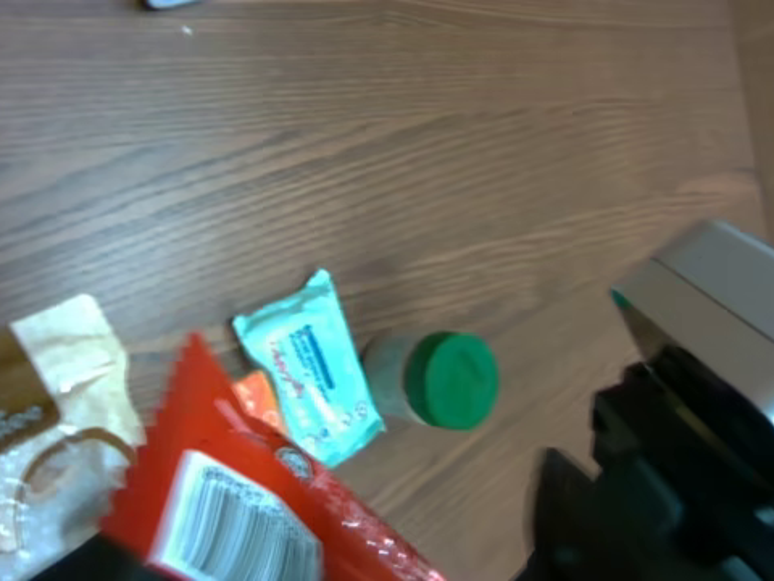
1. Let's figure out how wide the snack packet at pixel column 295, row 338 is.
Something like 6.3 cm.
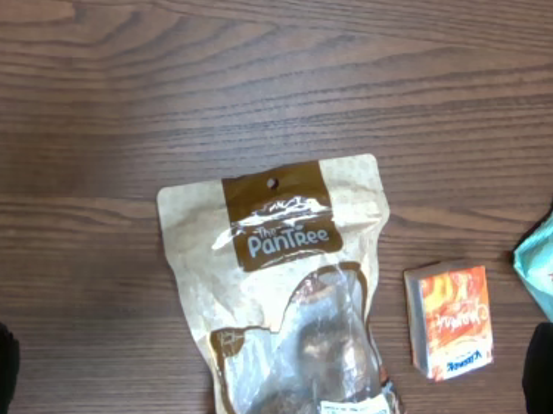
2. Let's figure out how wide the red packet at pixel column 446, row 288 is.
Something like 5.6 cm.
